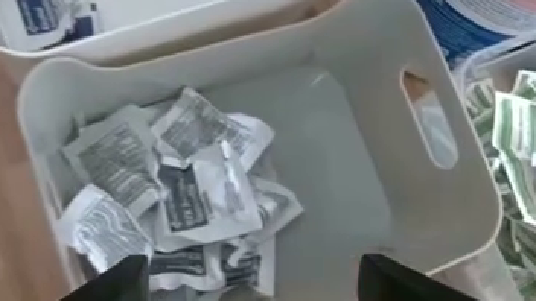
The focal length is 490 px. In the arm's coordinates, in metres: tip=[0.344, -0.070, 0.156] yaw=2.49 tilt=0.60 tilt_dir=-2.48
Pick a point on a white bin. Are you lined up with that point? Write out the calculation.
White bin: at (308, 75)
Where the gripper would land, going straight down: (186, 286)
Gap right in the image ≈ 0.076 m
Gap up in the image ≈ 0.128 m
Image right, in the arm's axes = (cos(yaw), sin(yaw)) = (cos(2.49), sin(2.49)) = (-0.795, 0.606)
Image up, in the arm's axes = (-sin(yaw), cos(yaw)) = (-0.606, -0.795)
Move = gap right * image right + gap up * image up = 0.076 * (-0.795, 0.606) + 0.128 * (-0.606, -0.795) = (-0.138, -0.056) m
Goal = tip + move = (0.344, -0.070) + (-0.138, -0.056) = (0.206, -0.126) m
Distance to move = sqrt((-0.138)^2 + (-0.056)^2) = 0.149 m
Lined up (within 0.02 m)? 0.149 >= 0.02, so no
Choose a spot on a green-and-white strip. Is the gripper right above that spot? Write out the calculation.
Green-and-white strip: at (518, 128)
Where the gripper would land, going straight down: (186, 286)
Gap right in the image ≈ 0.194 m
Gap up in the image ≈ 0.092 m
Image right, in the arm's axes = (cos(yaw), sin(yaw)) = (cos(2.49), sin(2.49)) = (-0.795, 0.606)
Image up, in the arm's axes = (-sin(yaw), cos(yaw)) = (-0.606, -0.795)
Move = gap right * image right + gap up * image up = 0.194 * (-0.795, 0.606) + 0.092 * (-0.606, -0.795) = (-0.210, 0.044) m
Goal = tip + move = (0.344, -0.070) + (-0.210, 0.044) = (0.134, -0.026) m
Distance to move = sqrt((-0.210)^2 + 0.044^2) = 0.215 m
Lined up (within 0.02 m)? 0.215 >= 0.02, so no
